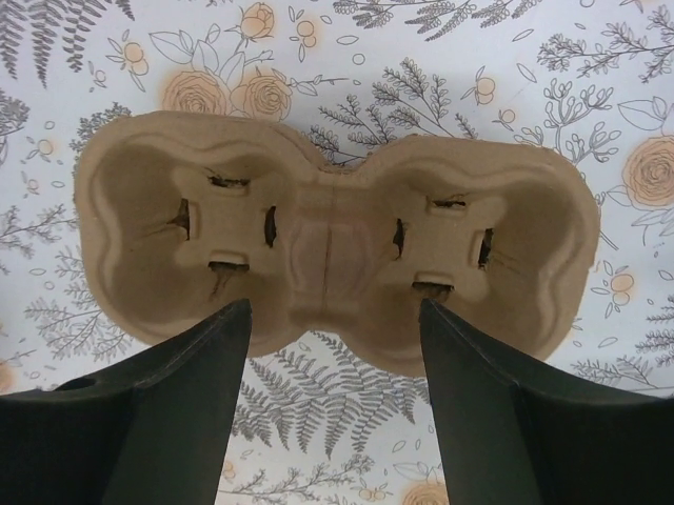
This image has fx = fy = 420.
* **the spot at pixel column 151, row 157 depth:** 179 millimetres
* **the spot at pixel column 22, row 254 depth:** 268 millimetres
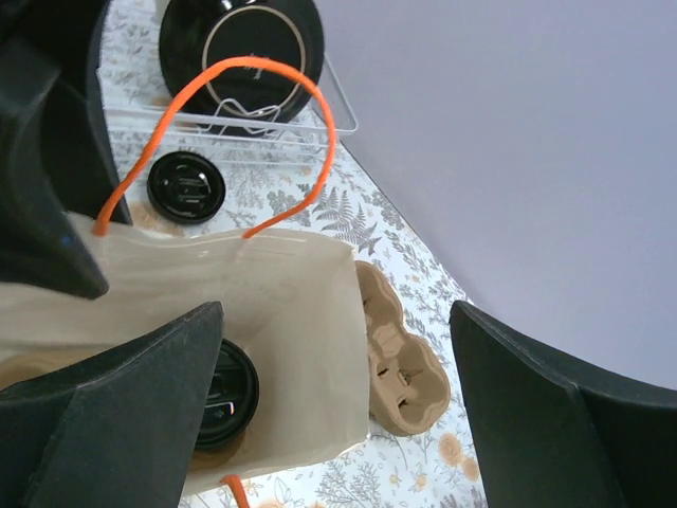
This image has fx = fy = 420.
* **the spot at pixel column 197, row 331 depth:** 124 millimetres
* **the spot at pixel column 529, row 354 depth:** 95 millimetres
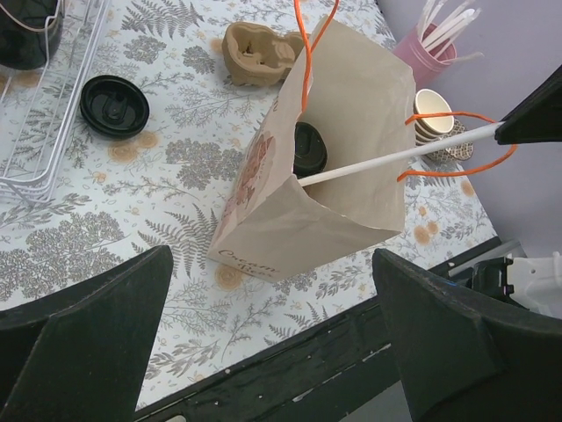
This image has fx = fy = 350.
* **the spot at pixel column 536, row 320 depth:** 72 millimetres
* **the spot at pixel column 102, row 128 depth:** 466 millimetres
